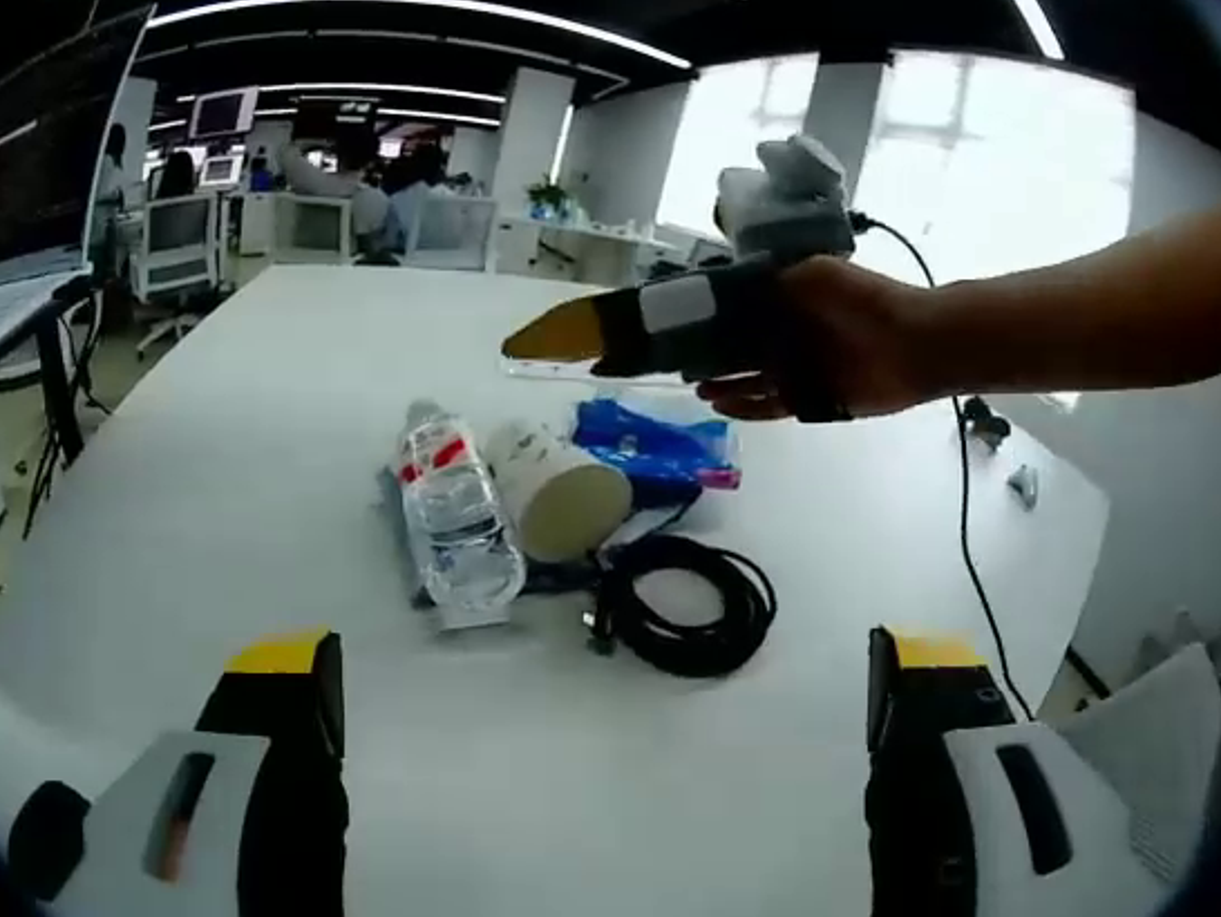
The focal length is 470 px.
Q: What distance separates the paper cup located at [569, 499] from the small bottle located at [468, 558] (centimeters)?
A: 6.3 cm.
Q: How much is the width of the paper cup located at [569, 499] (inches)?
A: 2.3 in.
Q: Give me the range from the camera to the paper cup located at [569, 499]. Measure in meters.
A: 0.257 m.
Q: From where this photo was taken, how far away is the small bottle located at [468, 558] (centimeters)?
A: 23.9 cm.
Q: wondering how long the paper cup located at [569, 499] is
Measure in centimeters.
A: 8.2 cm.
